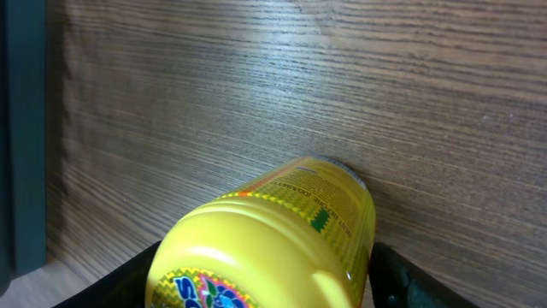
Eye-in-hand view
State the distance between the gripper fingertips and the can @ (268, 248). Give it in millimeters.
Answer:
Around 36 mm.
